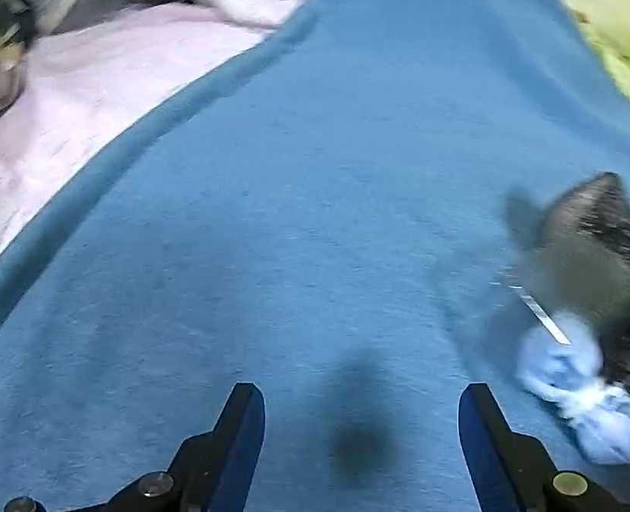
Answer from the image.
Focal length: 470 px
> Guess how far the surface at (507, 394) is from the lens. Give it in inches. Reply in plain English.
I'd say 7.1 inches.
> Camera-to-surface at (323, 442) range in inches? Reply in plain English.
It's about 6.1 inches away.
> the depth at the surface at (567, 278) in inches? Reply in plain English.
About 6.7 inches from the camera.
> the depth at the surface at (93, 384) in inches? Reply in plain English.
Approximately 6.1 inches.
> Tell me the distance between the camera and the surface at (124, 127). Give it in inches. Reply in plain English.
I'd say 9.8 inches.
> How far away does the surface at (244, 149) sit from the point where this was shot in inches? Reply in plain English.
9.9 inches.
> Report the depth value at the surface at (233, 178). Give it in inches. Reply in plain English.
Close to 9.3 inches.
